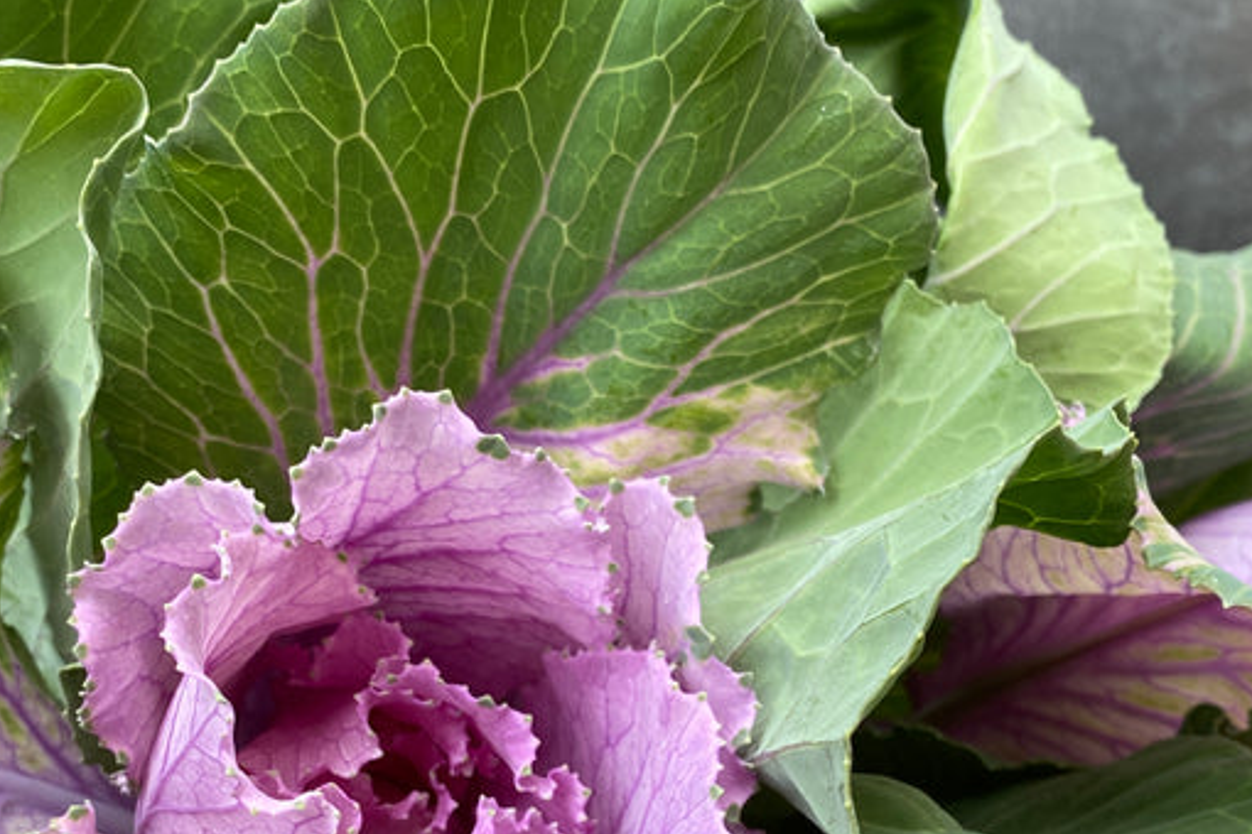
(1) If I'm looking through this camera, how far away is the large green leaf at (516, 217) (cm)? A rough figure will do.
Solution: 30
